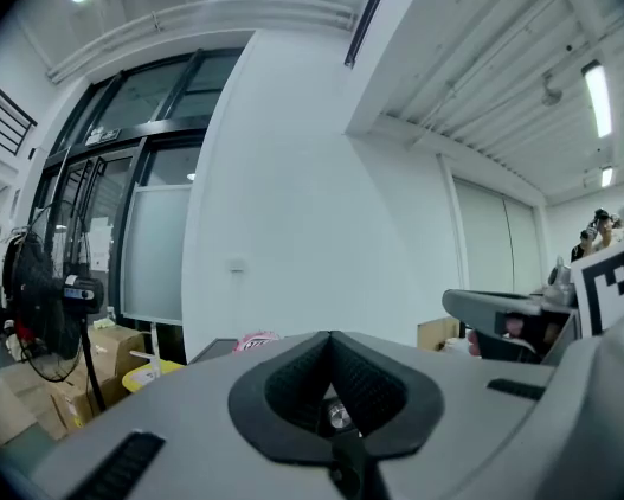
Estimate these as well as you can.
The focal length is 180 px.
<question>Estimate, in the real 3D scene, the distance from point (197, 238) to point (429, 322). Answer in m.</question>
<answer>Roughly 1.86 m</answer>
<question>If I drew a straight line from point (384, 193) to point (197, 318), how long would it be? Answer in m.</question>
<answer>Roughly 1.65 m</answer>
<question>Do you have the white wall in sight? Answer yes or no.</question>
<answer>Yes</answer>
